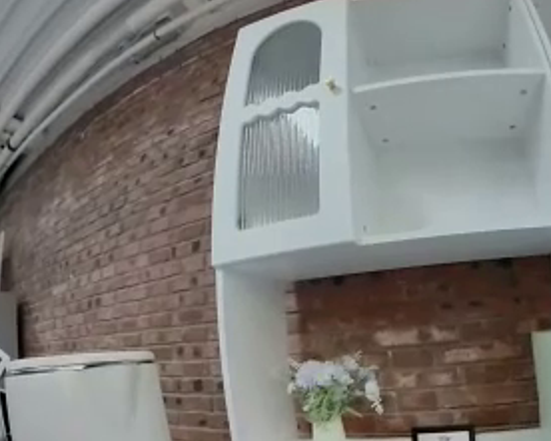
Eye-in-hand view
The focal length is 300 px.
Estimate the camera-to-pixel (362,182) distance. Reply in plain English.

Around 608 millimeters.

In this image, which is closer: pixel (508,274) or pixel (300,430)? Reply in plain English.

Pixel (508,274) is nearer.

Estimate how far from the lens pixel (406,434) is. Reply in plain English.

570 millimeters or so.

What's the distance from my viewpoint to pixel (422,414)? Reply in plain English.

Depth: 604 millimeters.

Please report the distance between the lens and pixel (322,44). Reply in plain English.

The camera is 696 millimeters from pixel (322,44).

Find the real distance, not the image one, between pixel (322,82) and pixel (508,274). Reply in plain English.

Just about 634 millimeters.

